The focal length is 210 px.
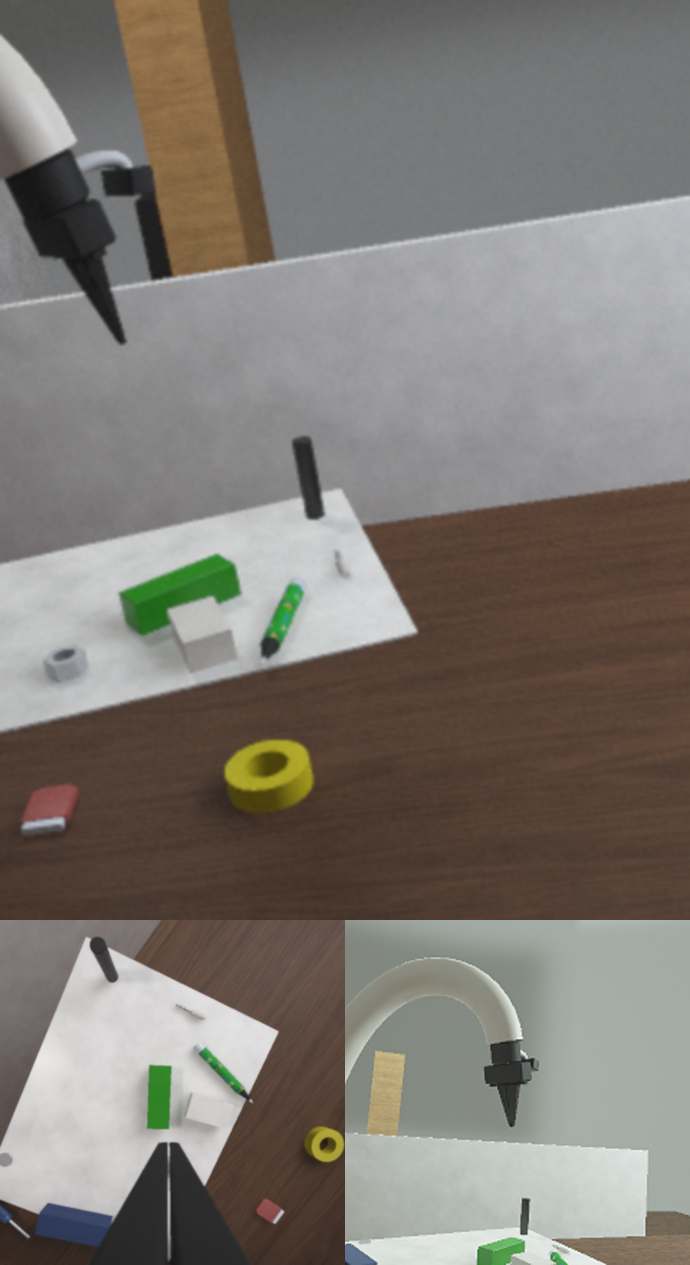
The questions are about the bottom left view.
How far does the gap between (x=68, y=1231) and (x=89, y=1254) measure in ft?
0.269

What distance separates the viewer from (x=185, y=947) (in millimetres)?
367

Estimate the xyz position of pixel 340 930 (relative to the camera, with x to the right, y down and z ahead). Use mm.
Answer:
(295, -283, 383)

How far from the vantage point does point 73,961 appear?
0.758 m

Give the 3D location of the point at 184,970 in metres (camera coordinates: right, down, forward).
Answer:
(0.020, -0.211, 0.370)

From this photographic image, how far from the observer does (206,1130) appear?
39.5cm

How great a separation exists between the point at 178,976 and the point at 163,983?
0.030 meters

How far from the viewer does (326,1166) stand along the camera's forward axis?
1.377ft

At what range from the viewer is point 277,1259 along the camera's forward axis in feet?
1.409

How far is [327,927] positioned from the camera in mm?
381

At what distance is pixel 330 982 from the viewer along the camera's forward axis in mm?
390

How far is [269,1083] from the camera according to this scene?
1.306 feet

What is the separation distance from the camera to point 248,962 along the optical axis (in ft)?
1.237

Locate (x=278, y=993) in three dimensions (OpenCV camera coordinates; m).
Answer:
(0.188, -0.177, 0.385)

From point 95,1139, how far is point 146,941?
1.215 metres

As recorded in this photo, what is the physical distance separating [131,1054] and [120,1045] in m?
0.023

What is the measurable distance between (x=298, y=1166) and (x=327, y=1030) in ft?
0.846
